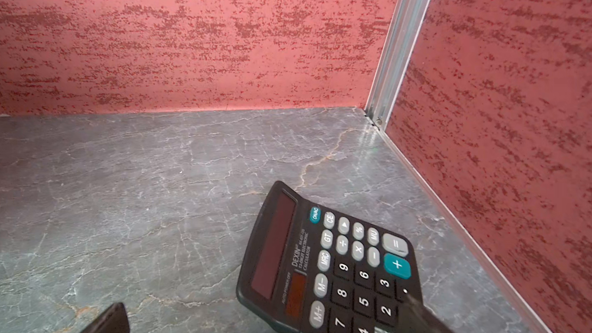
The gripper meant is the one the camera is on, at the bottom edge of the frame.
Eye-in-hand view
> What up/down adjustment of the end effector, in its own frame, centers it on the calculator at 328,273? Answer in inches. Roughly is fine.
It's 3 inches down in the gripper's frame.
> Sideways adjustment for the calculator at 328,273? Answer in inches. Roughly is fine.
That's 2 inches right.
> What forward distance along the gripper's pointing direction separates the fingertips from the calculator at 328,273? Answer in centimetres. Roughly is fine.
10 centimetres forward.
